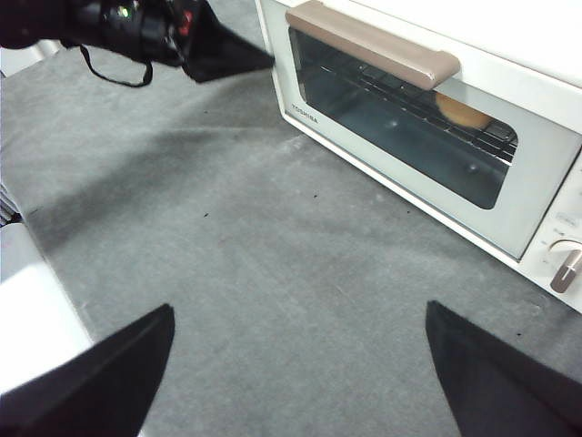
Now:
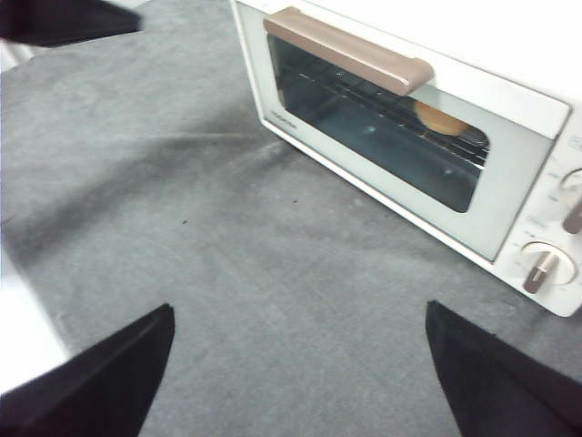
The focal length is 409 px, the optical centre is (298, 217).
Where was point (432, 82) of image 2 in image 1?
[458, 75]
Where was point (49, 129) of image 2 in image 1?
[74, 122]
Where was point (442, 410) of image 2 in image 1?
hidden
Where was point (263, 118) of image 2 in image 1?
[284, 112]
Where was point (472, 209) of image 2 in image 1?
[498, 206]
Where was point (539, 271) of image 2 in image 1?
[568, 270]
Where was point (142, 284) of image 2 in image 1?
[164, 276]
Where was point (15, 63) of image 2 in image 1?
[41, 57]
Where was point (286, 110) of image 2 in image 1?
[308, 104]
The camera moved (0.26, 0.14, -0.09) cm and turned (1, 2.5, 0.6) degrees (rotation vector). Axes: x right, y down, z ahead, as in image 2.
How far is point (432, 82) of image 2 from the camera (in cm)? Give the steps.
In image 1: (458, 75)
Lens distortion: small
With the camera's turn undone = (458, 75) rotated by (-1, -2.5, -0.6) degrees = (435, 84)
Shift in x = 435 - 432 = 3 px, too small to triangulate
Depth by eye ~ 26.0 cm
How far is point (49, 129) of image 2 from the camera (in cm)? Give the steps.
In image 1: (74, 122)
Lens distortion: small
With the camera's turn undone = (74, 122) rotated by (-1, -2.5, -0.6) degrees = (50, 130)
Shift in x = 50 - 49 = 1 px, too small to triangulate
Depth by eye ~ 57.1 cm
